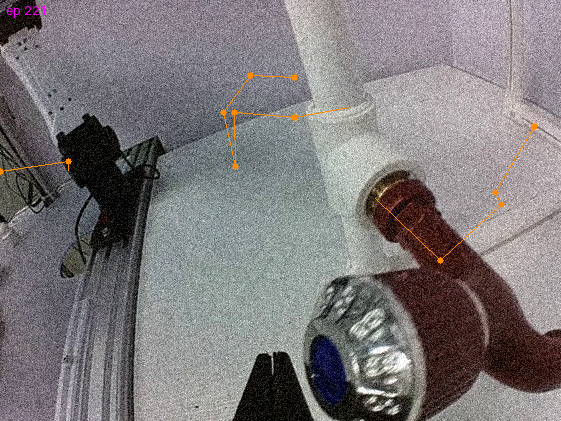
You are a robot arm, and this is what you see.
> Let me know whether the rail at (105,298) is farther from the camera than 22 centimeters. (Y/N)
Y
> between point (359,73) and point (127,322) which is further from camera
point (127,322)
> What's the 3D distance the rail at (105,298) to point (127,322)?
~5.2 centimeters
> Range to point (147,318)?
~29.5 centimeters
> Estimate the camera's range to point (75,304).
~31.9 centimeters
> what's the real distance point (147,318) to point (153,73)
~46.2 centimeters
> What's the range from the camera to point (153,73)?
~52.3 centimeters
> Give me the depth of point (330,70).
~11.2 centimeters
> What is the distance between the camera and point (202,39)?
~50.5 centimeters
